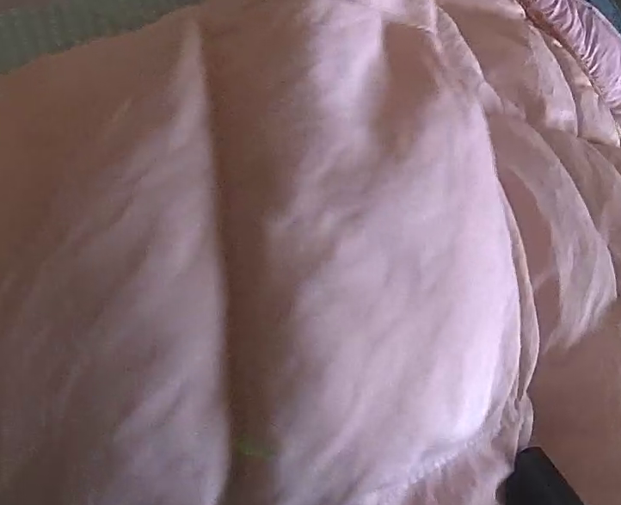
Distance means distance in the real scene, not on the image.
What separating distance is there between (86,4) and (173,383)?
6.43 inches

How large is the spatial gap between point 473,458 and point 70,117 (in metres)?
0.088

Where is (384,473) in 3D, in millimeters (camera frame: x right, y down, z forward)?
(11, 32, 73)

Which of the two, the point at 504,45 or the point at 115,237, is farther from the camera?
the point at 504,45

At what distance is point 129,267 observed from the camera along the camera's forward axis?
6.2cm

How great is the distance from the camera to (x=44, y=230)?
0.198 ft

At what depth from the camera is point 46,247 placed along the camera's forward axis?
6.0cm

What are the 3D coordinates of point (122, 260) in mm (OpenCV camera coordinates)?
(-23, 1, 62)

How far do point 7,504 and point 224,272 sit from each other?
0.042 m

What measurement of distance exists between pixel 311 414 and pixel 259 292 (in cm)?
1.7

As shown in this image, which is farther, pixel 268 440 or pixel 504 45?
pixel 504 45

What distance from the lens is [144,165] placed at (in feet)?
0.219

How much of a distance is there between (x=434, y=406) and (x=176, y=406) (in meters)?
0.040

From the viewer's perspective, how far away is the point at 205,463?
0.063 m

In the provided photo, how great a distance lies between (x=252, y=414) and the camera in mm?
64

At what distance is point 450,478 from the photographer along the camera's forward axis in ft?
0.272

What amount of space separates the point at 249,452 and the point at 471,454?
0.046m

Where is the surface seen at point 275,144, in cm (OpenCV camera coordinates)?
(-0.5, -1.5, 7.3)

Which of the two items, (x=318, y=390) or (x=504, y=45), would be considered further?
(x=504, y=45)

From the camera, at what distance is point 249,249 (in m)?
0.069

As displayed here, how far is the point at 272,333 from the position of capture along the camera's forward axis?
0.066 m
